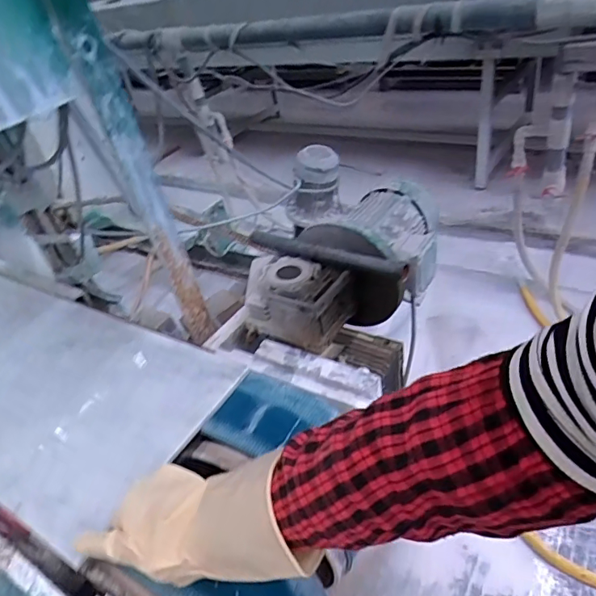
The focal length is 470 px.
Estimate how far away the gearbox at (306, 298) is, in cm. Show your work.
Edges: (244, 304), (354, 304)
True size ≈ 17.5 cm
Apparent size = 354 - 244 = 110 px
Depth = focal length * true size / apparent size = 470 * 17.5 / 110 = 74.8 cm
